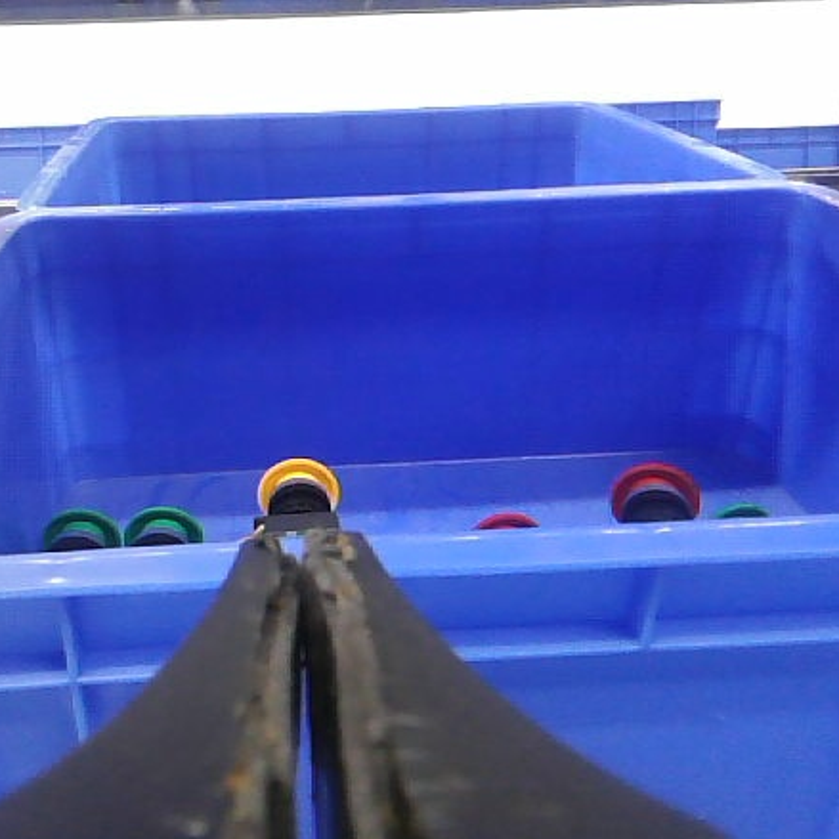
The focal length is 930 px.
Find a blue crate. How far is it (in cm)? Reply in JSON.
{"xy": [247, 157], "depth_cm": 79.8}
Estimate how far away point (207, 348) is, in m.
0.516
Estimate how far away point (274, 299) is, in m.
0.505
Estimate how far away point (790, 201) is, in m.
0.490
